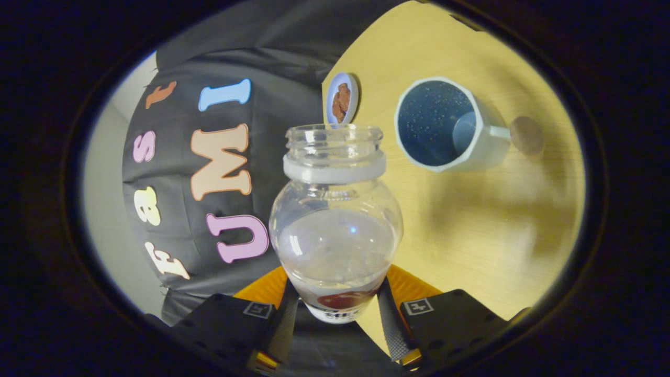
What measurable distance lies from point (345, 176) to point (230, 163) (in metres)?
0.760

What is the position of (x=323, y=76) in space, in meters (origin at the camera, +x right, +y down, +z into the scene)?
(-0.080, -0.705, 0.674)

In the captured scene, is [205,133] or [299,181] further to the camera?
[205,133]

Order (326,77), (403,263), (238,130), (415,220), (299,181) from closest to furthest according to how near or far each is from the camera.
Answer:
(299,181) → (415,220) → (403,263) → (326,77) → (238,130)

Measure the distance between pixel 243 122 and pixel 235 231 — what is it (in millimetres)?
575

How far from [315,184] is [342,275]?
0.049 m

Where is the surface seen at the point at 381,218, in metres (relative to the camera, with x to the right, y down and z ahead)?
(0.019, 0.012, 0.076)

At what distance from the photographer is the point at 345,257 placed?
0.070 m

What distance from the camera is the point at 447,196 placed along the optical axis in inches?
7.87

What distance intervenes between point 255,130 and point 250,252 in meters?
0.662

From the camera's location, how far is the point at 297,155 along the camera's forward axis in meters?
0.066

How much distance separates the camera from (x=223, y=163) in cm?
62.1

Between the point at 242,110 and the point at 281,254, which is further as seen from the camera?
the point at 242,110

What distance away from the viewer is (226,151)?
0.618 metres

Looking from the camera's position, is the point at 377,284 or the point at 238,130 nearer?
the point at 377,284

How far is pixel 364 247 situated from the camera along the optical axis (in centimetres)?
7.1

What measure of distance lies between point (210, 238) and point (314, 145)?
2.914 feet

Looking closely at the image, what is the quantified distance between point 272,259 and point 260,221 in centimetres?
24.0

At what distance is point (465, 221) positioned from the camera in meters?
0.170

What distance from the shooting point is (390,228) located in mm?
78

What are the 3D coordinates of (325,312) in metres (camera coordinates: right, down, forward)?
(-0.010, 0.096, 0.096)

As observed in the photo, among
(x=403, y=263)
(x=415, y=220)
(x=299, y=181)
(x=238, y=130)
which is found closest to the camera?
(x=299, y=181)

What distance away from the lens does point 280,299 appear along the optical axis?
80mm
